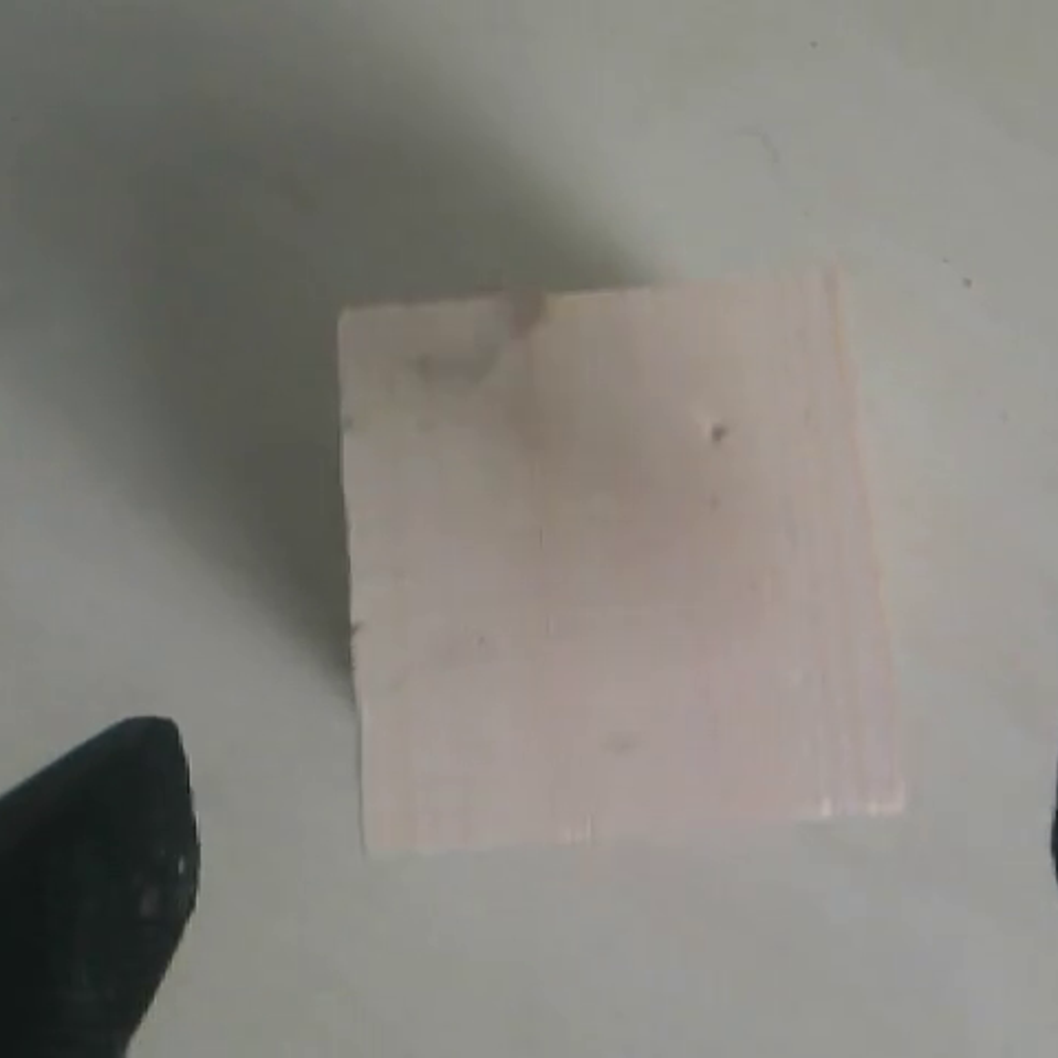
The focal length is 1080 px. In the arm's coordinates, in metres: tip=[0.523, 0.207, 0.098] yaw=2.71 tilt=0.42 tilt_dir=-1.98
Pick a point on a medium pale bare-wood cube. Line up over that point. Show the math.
Medium pale bare-wood cube: at (618, 596)
Spot straight below the gripper: (618, 722)
Gap right in the image ≈ 0.000 m
Gap up in the image ≈ 0.019 m
Image right, in the arm's axes = (cos(yaw), sin(yaw)) = (cos(2.71), sin(2.71)) = (-0.908, 0.418)
Image up, in the arm's axes = (-sin(yaw), cos(yaw)) = (-0.418, -0.908)
Move = gap right · image right + gap up · image up = 0.000 · (-0.908, 0.418) + 0.019 · (-0.418, -0.908) = (-0.008, -0.017) m
Goal = tip + move = (0.523, 0.207) + (-0.008, -0.017) = (0.515, 0.190) m
Length of the move = √((-0.008)² + (-0.017)²) = 0.019 m
Already lined up (within 0.02 m)? 0.019 < 0.02, so yes
